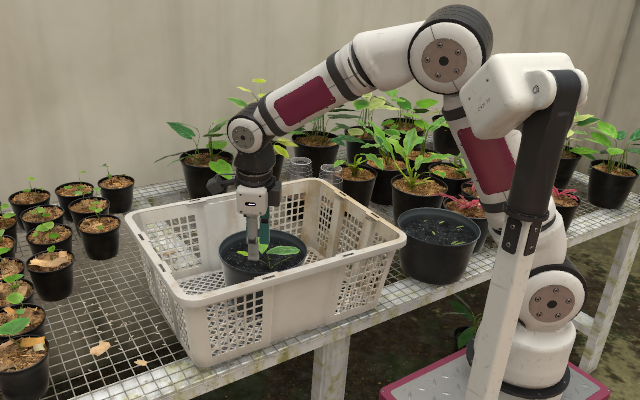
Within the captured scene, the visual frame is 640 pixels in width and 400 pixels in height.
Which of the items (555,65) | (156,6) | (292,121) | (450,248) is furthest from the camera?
(156,6)

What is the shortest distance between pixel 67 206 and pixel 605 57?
9.716 ft

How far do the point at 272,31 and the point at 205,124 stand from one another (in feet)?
1.30

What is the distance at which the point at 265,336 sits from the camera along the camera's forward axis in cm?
107.6

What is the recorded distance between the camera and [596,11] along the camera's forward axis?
2.94 m

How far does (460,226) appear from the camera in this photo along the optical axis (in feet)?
4.58

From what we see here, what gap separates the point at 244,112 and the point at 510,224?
1.503 ft

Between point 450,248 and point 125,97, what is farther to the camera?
point 125,97

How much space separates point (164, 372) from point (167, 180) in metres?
1.00

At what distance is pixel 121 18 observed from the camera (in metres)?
1.63

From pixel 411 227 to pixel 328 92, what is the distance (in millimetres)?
677

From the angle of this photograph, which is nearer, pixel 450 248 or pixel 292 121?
pixel 292 121

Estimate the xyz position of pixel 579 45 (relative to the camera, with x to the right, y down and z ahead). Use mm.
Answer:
(1386, -825, 2975)

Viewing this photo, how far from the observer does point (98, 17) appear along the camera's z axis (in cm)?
159.5

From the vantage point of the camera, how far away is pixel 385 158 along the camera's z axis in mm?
1679

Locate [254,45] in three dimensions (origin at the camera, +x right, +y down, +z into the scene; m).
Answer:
(-0.224, -0.528, 1.904)

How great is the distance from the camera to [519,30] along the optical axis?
2653 millimetres

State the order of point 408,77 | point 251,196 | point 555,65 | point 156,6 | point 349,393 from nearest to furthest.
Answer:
point 555,65 → point 408,77 → point 251,196 → point 156,6 → point 349,393

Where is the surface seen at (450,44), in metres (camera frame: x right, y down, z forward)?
(0.162, -0.193, 0.690)

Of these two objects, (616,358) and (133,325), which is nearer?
(133,325)

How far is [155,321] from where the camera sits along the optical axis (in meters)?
2.11

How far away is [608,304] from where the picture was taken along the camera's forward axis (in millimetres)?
2029

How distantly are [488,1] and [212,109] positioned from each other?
1366 millimetres
